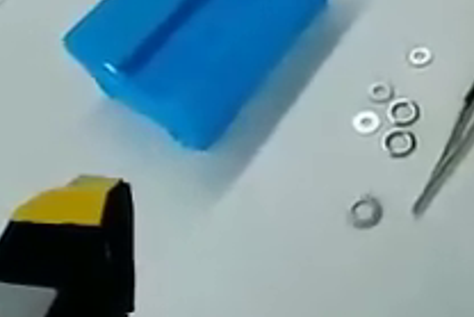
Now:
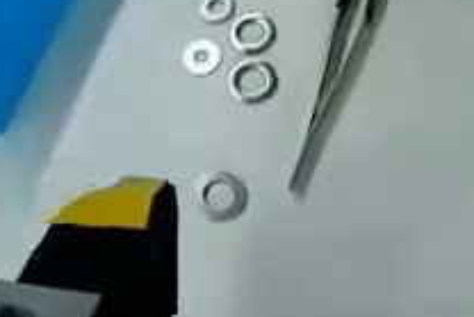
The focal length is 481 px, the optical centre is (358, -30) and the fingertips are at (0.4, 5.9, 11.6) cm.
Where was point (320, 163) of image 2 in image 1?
[436, 197]
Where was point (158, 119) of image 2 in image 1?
[328, 158]
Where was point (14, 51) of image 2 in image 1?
[228, 97]
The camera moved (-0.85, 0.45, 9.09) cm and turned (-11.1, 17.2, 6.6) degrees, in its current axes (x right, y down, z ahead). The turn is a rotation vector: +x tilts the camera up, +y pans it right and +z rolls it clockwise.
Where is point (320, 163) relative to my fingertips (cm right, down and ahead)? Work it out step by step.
Same point in image 1: (436, 197)
Lens distortion: too large to triangulate
Estimated depth ≈ 16.1 cm
Right of the camera ≈ -1.4 cm
Down from the camera ≈ 6.9 cm
From the fingertips = (right, down, depth) − fingertips = (-1.4, 6.9, 16.1) − (0.4, 5.9, 11.6) = (-1.8, 1.0, 4.5) cm
Between the fingers? no
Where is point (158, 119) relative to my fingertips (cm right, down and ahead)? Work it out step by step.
Same point in image 1: (328, 158)
Lens distortion: significant, but it mostly cancels in the depth
Corrected for the turn = (328, 158) rotated by (11.1, -17.2, -6.6) degrees = (199, 75)
Disparity in y = 75 − 119 = -44 px
Pixels from centre = 75 − (-30) = 105 px
Depth = (focal length × move down − pixels from centre × move ahead) / disparity = (481 × 0.45 − 105 × 9.09) / (-44) = (216.45 − 954.45) / (-44) = -738 / (-44) = 16.8 cm
Right of the camera ≈ -7.7 cm
Down from the camera ≈ 5.8 cm
From the fingertips = (right, down, depth) − fingertips = (-7.7, 5.8, 16.8) − (0.4, 5.9, 11.6) = (-8.1, -0.1, 5.2) cm
Between the fingers? no
